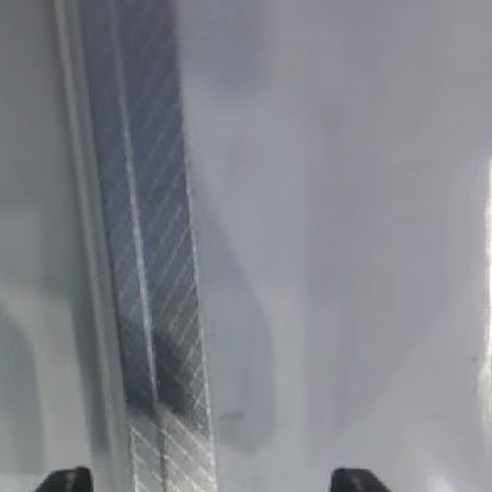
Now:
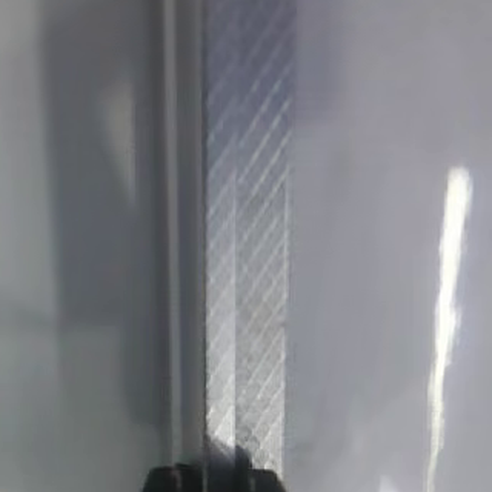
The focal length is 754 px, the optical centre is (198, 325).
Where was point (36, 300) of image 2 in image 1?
out of view
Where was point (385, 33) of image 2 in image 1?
[279, 36]
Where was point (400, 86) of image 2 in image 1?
[300, 83]
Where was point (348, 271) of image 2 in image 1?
[266, 254]
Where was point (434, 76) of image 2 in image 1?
[332, 72]
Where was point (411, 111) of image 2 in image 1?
[313, 105]
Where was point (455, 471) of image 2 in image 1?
[392, 437]
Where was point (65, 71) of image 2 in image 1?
out of view
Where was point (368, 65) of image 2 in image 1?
[266, 66]
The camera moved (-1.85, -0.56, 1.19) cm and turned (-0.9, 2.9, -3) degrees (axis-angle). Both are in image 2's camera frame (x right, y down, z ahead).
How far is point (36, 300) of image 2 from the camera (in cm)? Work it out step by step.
Same point in image 1: out of view, so can't triangulate
Depth ≈ 10.1 cm
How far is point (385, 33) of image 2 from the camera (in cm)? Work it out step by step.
Same point in image 1: (279, 36)
Lens distortion: small
With the camera's turn undone = (279, 36) rotated by (0.9, -2.9, 3) degrees = (256, 27)
Shift in x = 256 − 385 = -129 px
Pixels from centre = 256 − 198 = 58 px
Depth = (focal length × move right − pixels from centre × move ahead) / shift = (754 × (-1.85) − 58 × 1.19) / (-129) = (-1394.9 − 69.02) / (-129) = -1463.92 / (-129) = 11.3 cm
